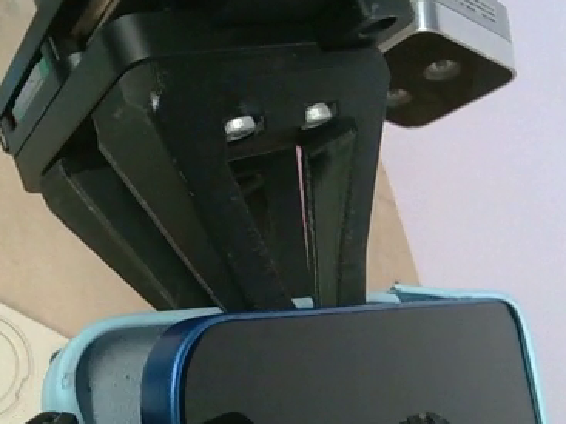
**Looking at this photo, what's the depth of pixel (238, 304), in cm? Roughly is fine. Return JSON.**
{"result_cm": 12}

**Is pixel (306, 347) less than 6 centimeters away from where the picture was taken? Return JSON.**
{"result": false}

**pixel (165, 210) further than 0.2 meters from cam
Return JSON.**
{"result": false}

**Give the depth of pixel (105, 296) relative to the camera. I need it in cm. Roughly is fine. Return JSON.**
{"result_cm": 38}

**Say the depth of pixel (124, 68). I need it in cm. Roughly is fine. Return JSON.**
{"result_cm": 10}

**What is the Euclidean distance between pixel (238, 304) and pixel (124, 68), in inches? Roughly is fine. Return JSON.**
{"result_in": 2}

